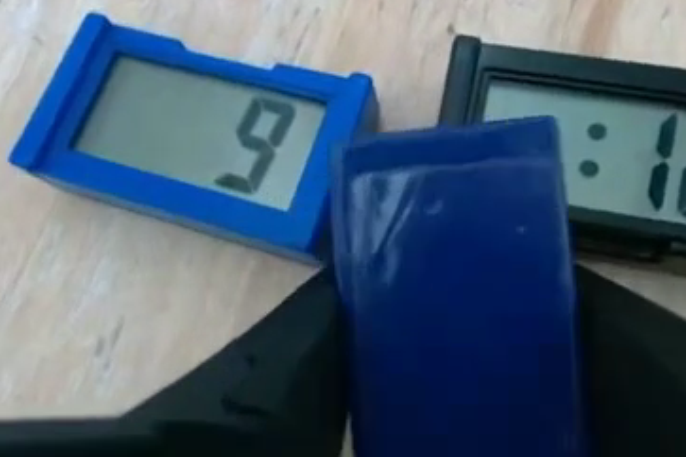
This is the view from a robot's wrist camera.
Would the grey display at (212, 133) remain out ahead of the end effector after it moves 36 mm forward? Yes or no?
no
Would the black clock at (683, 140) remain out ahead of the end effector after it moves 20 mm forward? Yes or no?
no
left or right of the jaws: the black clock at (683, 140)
right
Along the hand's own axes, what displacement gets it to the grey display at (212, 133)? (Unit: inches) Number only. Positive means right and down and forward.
-1.8, -0.9, 0.7
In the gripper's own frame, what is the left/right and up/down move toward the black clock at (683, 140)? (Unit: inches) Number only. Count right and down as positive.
1.7, -0.9
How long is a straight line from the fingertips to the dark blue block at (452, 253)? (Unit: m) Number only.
0.024
